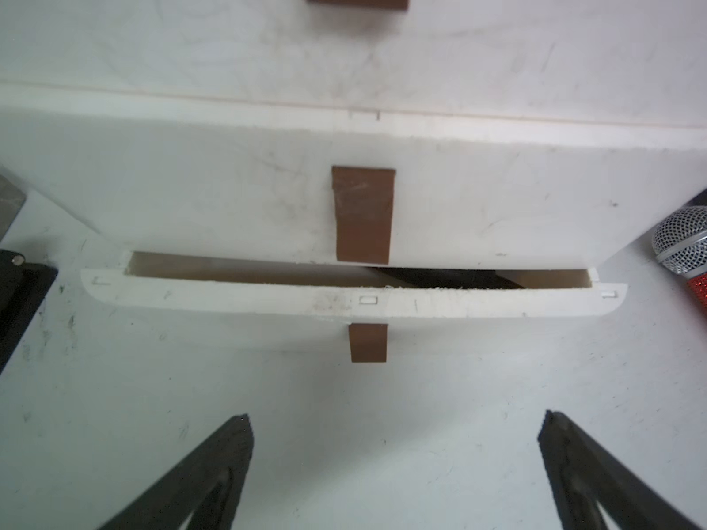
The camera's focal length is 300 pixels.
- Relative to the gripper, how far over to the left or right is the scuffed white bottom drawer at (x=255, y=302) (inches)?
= left: 2.6
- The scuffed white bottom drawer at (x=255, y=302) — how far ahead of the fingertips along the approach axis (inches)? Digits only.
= 2.1
